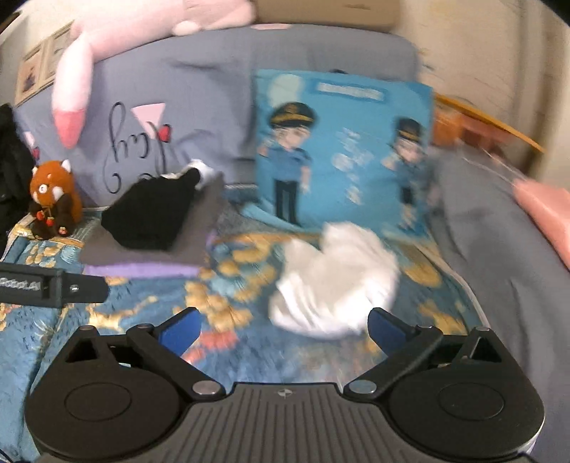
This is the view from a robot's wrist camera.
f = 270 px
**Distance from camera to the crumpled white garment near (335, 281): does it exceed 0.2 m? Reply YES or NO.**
YES

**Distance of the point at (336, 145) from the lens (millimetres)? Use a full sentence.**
In camera coordinates, the point at (336, 145) has a depth of 492 mm.

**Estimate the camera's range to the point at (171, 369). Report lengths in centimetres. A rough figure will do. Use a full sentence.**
The point at (171, 369) appears at a camera distance of 6 cm.

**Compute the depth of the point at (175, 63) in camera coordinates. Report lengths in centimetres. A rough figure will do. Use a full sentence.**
The point at (175, 63) lies at roughly 50 cm from the camera.

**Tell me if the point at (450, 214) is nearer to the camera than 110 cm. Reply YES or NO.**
YES

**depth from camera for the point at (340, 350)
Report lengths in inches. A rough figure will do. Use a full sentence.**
In camera coordinates, the point at (340, 350) has a depth of 14 in.

